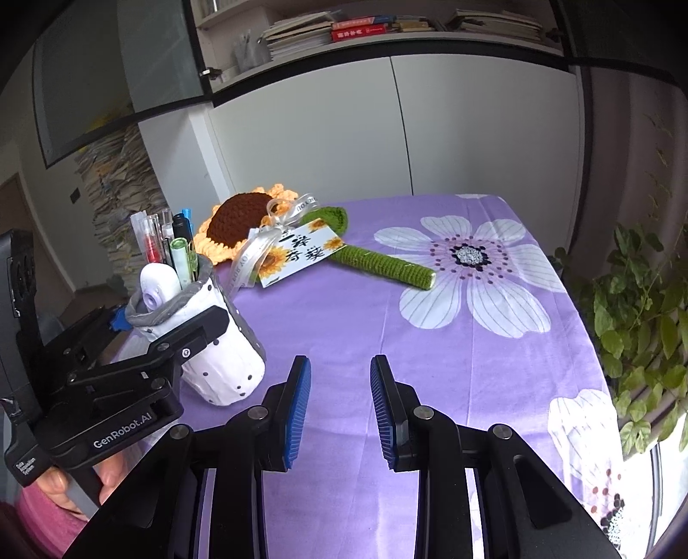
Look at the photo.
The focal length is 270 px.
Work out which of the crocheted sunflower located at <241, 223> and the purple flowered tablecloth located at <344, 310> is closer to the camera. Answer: When the crocheted sunflower located at <241, 223> and the purple flowered tablecloth located at <344, 310> are compared by distance to the camera, the closer is the purple flowered tablecloth.
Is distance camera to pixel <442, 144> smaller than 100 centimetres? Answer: yes
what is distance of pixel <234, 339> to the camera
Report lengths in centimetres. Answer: Pixel <234, 339> is at a depth of 16.5 centimetres.
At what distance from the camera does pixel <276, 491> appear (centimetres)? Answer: The z-distance from the camera to pixel <276, 491> is 14.2 centimetres.
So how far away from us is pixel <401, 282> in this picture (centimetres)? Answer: The depth of pixel <401, 282> is 28.5 centimetres.
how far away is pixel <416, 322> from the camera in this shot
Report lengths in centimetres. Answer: The distance from the camera to pixel <416, 322> is 23.8 centimetres.
